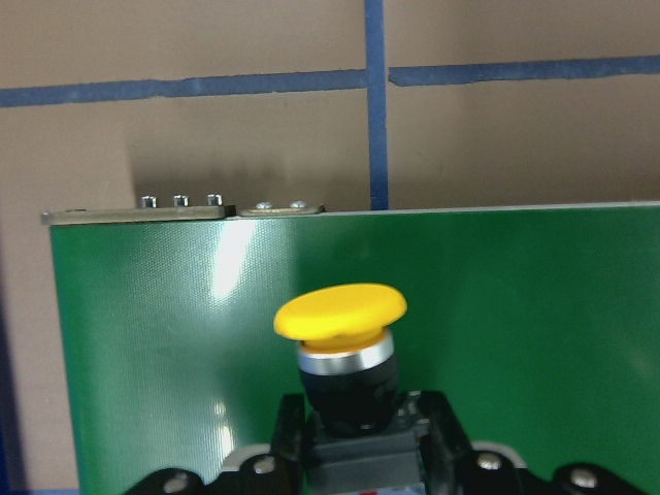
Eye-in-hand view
> Give me the depth of the spot at pixel (253,256).
Options: 20.5 centimeters | 2.5 centimeters | 5.0 centimeters | 10.1 centimeters
20.5 centimeters
> Find the depth of the spot at pixel (56,223).
Options: 20.3 centimeters | 35.1 centimeters | 105.5 centimeters | 60.9 centimeters
20.3 centimeters
> How far back from the lens is the spot at pixel (32,145)?
Options: 18.1 centimeters | 8.2 centimeters | 12.2 centimeters | 26.8 centimeters
26.8 centimeters
> distance camera the spot at pixel (444,108)
Options: 73.9 centimeters | 26.1 centimeters | 15.5 centimeters | 43.9 centimeters
26.1 centimeters
> what depth is the spot at pixel (424,397) at
Options: 29.8 centimeters | 14.7 centimeters
14.7 centimeters
